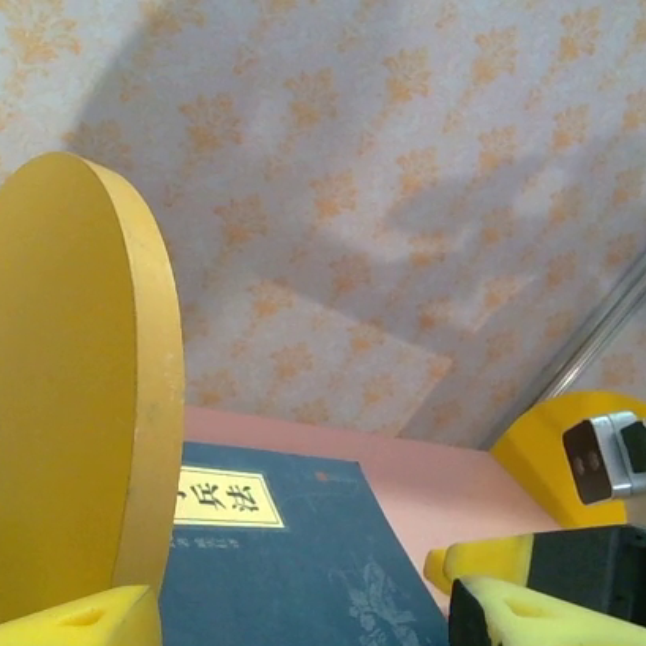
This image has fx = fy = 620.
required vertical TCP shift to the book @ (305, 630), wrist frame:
Down 115 millimetres
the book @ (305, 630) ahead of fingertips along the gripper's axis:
100 millimetres
